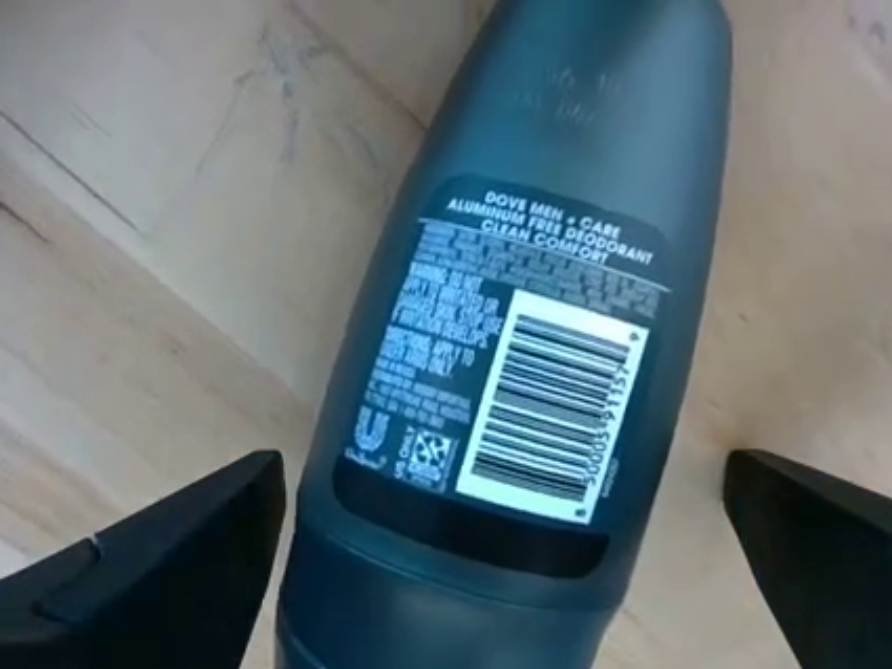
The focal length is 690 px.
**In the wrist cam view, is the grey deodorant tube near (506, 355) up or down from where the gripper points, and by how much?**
up: 1.3 inches

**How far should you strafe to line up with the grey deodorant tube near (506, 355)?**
left: 0.2 inches

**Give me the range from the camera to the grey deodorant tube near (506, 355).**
about 2.8 inches

